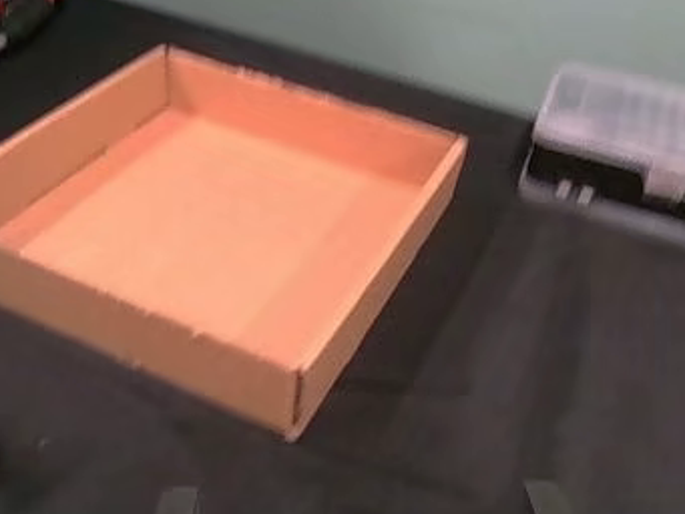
Input: If you measured straight from the point at x=446, y=404 to the point at x=31, y=436 with a ruler, what would you get?
Options: 35.0 cm | 17.1 cm
Output: 17.1 cm
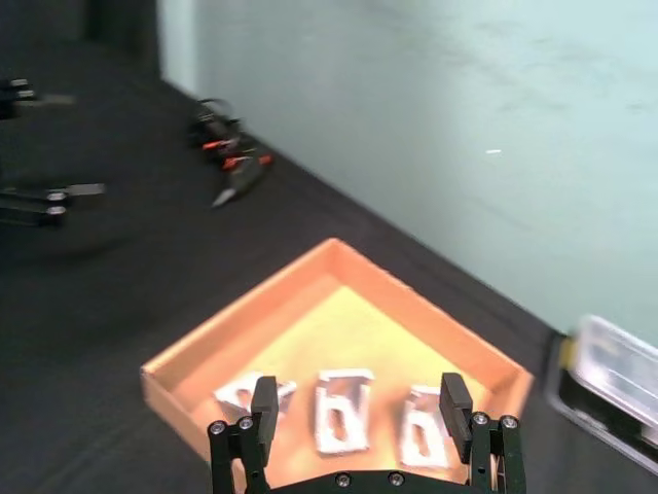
Input: If you measured straight from the point at x=168, y=478 to the point at x=291, y=468 with a ruler, what would you get?
Options: 7.4 cm | 21.8 cm | 15.2 cm | 10.6 cm
Output: 7.4 cm
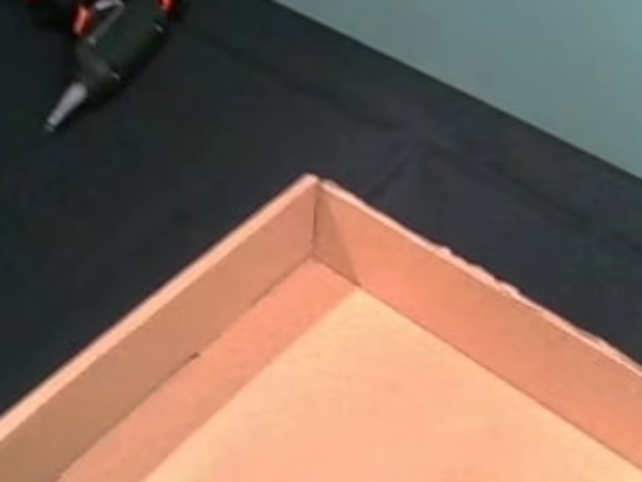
Input: If you measured straight from the point at x=5, y=393 to the point at x=169, y=171 with a ruler, what would you get?
Options: 7.5 cm | 21.0 cm | 12.5 cm
Output: 12.5 cm
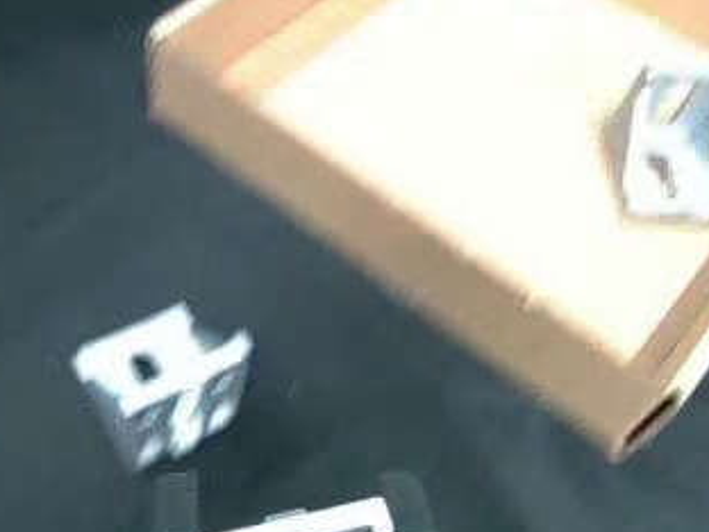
Input: If you measured straight from the point at x=646, y=194 to the point at x=405, y=46 with a ruler, what would you get?
Options: 11.0 cm | 4.7 cm | 7.1 cm | 16.8 cm
Output: 11.0 cm
